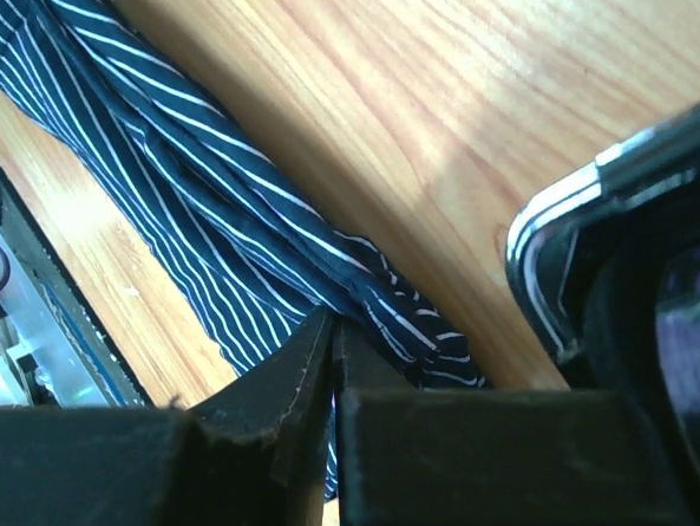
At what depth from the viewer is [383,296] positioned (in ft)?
0.436

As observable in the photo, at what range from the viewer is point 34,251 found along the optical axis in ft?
1.608

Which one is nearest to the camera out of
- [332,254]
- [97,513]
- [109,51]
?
[97,513]

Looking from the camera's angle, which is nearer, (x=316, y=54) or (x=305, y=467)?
(x=305, y=467)

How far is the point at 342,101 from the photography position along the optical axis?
0.126 m

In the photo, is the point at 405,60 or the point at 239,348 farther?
the point at 239,348

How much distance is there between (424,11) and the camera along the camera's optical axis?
101 mm

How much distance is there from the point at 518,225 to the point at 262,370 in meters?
0.056

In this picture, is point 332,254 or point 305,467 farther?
point 332,254

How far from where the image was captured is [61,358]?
2.111 ft

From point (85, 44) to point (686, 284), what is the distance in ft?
0.651

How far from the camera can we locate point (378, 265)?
0.137m

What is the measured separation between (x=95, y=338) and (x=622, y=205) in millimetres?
491

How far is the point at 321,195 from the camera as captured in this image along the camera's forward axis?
0.148 meters

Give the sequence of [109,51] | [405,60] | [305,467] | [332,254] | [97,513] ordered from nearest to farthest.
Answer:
[97,513] < [305,467] < [405,60] < [332,254] < [109,51]

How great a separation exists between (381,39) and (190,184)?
87mm

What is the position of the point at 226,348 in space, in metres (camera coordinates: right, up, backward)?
(-0.049, -0.033, -0.199)

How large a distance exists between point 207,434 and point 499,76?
8.4cm

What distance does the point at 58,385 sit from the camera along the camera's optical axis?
2.613 ft

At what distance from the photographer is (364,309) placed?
0.454 ft

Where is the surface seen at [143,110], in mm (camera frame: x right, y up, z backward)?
(-70, 52, -171)

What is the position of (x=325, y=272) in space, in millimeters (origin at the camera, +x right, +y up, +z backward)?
(-7, -3, -145)

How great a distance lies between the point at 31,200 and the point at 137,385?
0.178 m
